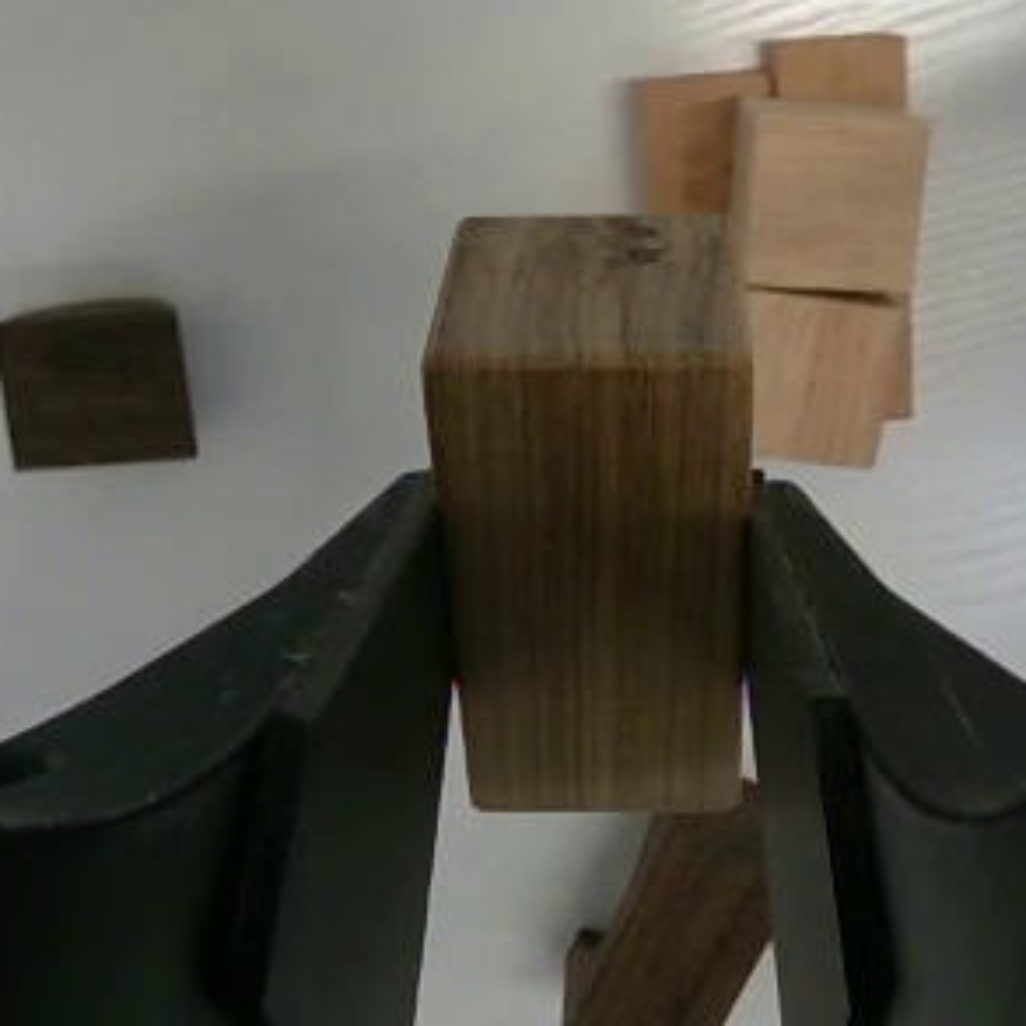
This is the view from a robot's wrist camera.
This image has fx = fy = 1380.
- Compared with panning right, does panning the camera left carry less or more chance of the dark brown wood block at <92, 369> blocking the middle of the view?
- More.
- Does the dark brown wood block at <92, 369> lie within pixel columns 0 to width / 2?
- Yes.
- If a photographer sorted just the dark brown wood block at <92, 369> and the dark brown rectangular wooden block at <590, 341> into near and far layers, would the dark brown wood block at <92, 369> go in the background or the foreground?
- The background.
